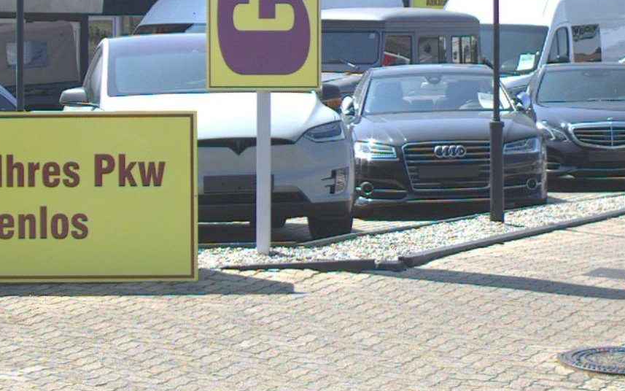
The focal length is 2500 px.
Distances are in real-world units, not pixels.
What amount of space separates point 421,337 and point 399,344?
27 cm

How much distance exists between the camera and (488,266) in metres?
16.0

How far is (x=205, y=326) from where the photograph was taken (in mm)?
14124

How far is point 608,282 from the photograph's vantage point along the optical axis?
15418 mm

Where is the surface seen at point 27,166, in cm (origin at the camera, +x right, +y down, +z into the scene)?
(-177, -18, 1549)

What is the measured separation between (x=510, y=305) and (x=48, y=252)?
9.63 feet

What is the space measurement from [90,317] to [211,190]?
1.45 m

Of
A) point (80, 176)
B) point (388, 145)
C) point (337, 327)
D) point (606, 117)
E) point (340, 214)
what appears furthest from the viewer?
point (606, 117)

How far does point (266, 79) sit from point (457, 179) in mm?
6717

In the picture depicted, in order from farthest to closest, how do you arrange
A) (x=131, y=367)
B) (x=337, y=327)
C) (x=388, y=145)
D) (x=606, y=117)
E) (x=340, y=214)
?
(x=606, y=117) → (x=388, y=145) → (x=340, y=214) → (x=337, y=327) → (x=131, y=367)

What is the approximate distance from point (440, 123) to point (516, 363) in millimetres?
10433

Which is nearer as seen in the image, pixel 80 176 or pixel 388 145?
pixel 80 176

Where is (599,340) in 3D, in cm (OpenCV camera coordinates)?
(156, 78, 1360)

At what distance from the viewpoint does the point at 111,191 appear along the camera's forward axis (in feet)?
50.9

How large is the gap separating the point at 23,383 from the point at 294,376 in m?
1.42

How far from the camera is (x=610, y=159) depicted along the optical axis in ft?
92.1

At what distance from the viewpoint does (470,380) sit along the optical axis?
12649 mm

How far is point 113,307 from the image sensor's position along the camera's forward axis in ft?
48.3

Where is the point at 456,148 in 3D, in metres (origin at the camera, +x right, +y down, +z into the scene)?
(1.32, -0.43, 22.80)

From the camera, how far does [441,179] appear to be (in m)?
22.9

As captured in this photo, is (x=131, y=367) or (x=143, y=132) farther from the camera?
(x=143, y=132)

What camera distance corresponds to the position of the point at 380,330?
13.9 metres

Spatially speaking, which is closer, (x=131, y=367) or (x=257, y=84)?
(x=131, y=367)
